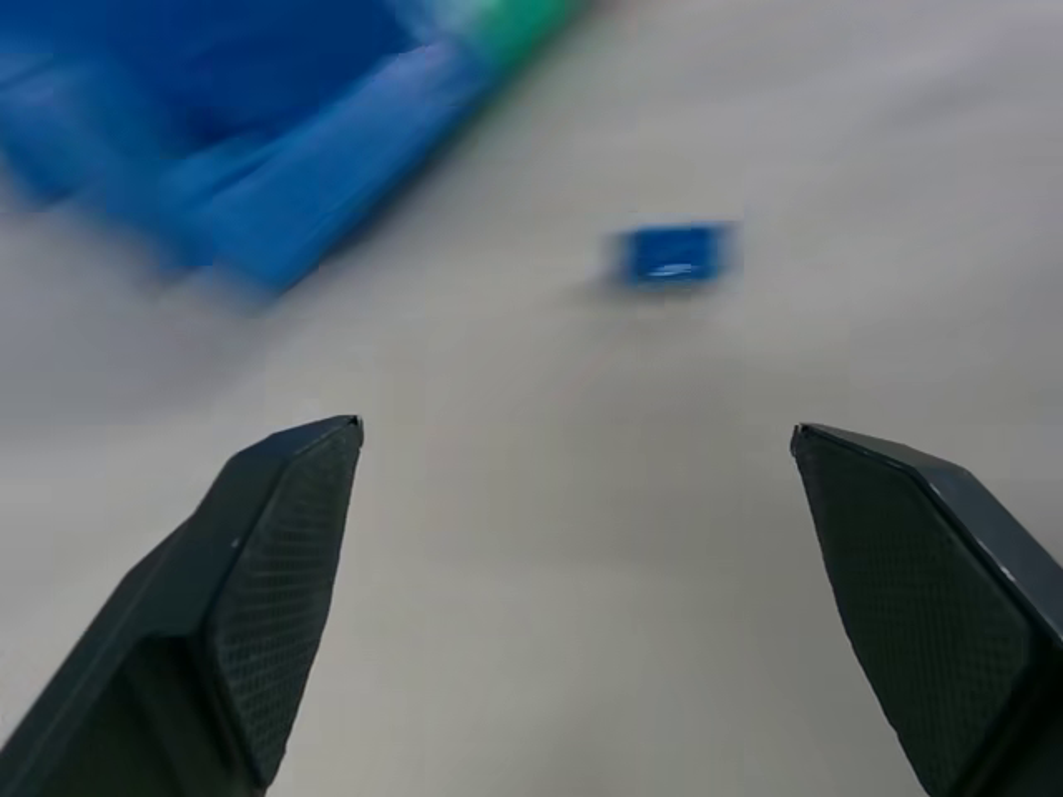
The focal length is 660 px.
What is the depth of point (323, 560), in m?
0.084
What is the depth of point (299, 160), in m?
0.195
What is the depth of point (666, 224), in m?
0.210
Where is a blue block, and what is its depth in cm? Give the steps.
Pixel: (661, 256)
Edge pixels: (624, 258), (727, 253)
Apparent span = √((727 − 624)² + (258 − 253)²) = 103 px
Actual span ≈ 3.1 cm
Distance = focal length × actual span / apparent span = 660 × 3.1 / 103 = 19.9 cm
